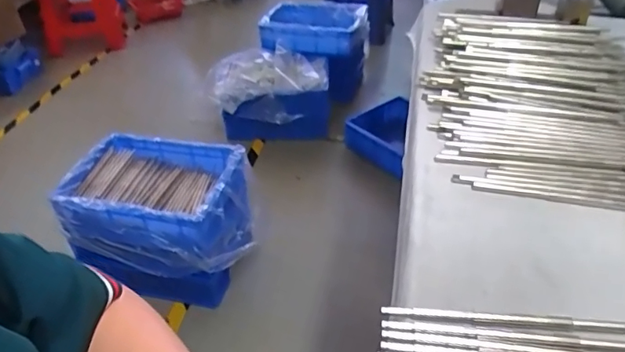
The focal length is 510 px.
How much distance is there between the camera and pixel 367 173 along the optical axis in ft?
5.774

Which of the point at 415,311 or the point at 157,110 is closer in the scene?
the point at 415,311

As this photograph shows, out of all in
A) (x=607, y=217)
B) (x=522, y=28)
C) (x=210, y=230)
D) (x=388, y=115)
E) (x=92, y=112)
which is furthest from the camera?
(x=92, y=112)

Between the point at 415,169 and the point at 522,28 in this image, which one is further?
the point at 522,28

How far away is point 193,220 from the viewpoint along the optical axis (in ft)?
3.744

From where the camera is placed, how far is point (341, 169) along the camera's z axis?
176.3 centimetres

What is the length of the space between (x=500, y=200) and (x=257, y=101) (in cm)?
131.9

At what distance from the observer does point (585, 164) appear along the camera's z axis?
537mm

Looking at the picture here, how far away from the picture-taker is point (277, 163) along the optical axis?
1.778 metres

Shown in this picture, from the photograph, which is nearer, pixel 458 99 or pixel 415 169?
pixel 415 169

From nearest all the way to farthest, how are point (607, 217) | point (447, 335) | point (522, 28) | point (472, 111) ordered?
point (447, 335) < point (607, 217) < point (472, 111) < point (522, 28)

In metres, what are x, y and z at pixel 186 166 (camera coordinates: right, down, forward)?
(-0.337, -0.026, 1.366)

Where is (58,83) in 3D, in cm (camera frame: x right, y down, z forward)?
(-106.3, -38.6, 213.9)

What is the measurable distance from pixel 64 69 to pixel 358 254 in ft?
5.072

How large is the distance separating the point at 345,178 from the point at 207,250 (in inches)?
26.36

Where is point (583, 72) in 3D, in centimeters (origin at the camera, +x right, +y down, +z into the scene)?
(35.2, -13.4, 66.3)

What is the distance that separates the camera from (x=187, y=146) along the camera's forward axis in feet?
4.385

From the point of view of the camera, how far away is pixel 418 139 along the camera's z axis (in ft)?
1.991

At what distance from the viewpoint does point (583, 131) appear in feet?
1.901

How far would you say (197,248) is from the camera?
1169 mm

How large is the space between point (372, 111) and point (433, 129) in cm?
134.5

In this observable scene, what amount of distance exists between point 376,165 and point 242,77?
55.8 centimetres

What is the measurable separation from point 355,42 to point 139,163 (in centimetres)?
99.2
